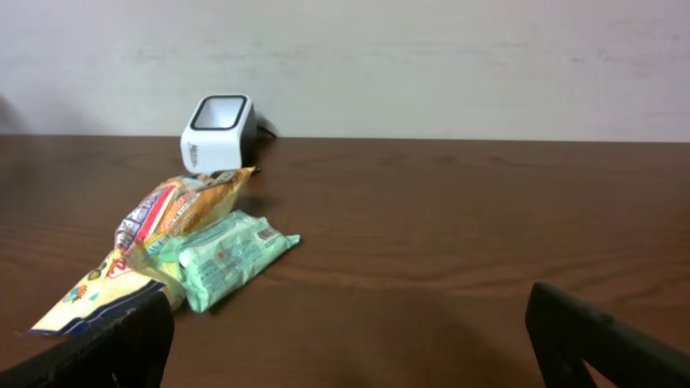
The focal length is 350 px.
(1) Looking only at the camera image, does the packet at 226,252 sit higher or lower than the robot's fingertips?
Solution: higher
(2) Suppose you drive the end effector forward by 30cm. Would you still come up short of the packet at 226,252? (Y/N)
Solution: N
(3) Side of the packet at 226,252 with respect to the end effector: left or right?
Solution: left
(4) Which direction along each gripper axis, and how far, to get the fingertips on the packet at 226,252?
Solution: 10.5cm left / 10.9cm down / 19.2cm forward
